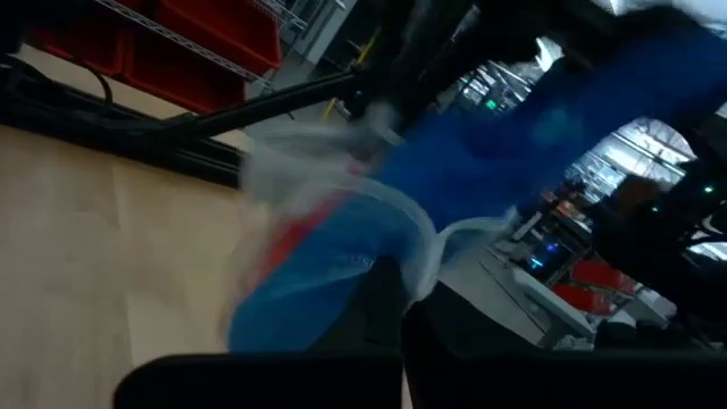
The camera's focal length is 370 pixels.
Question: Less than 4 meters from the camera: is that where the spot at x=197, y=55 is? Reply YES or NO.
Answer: YES

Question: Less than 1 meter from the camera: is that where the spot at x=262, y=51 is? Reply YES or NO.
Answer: NO

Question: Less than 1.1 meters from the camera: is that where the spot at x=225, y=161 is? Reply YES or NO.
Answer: YES

